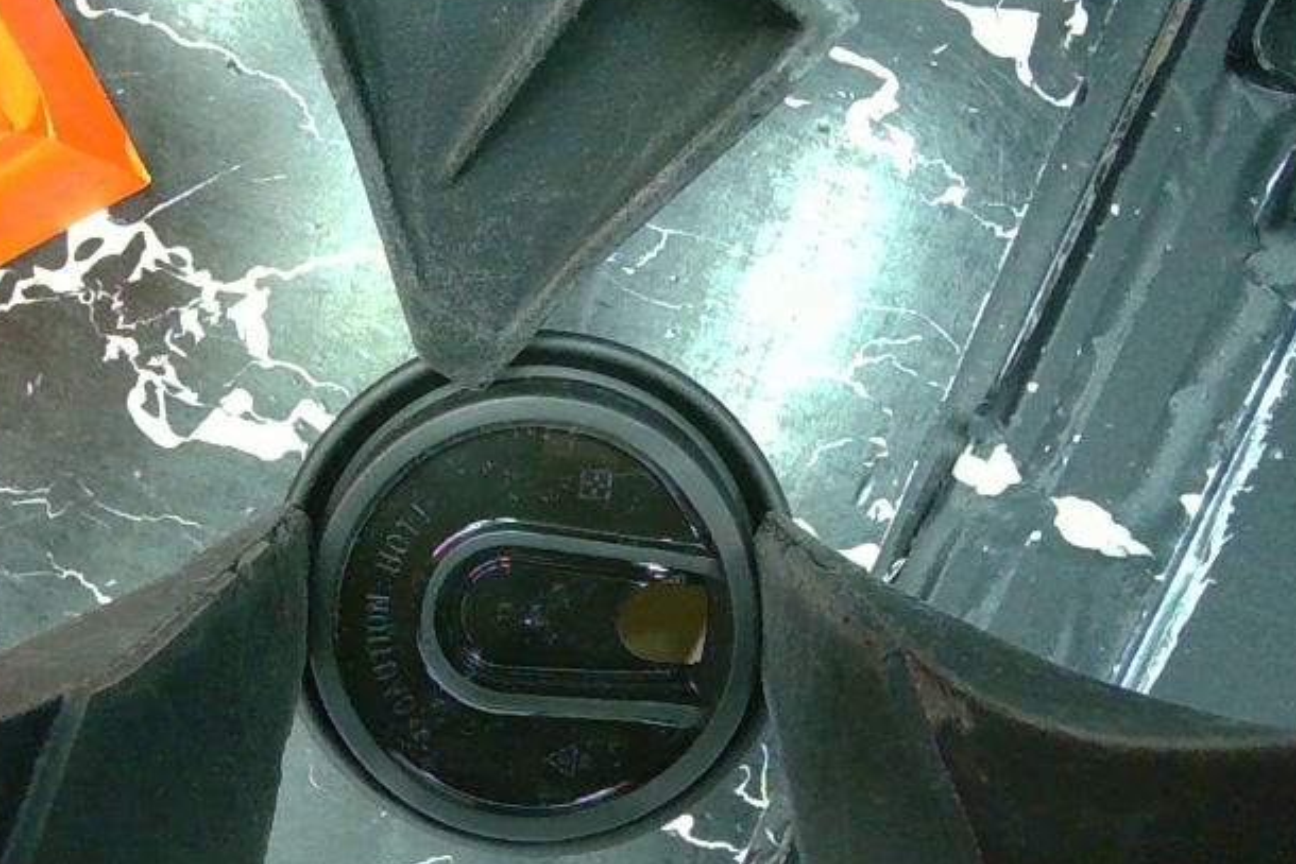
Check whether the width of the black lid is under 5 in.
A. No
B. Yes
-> B.
